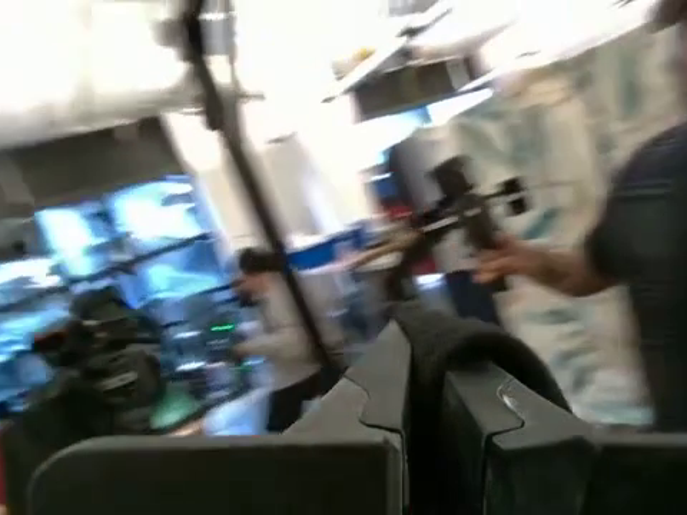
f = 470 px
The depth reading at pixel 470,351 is 83 mm.
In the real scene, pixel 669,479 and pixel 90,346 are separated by 565 mm, point to point.
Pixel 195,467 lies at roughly 36 mm from the camera.
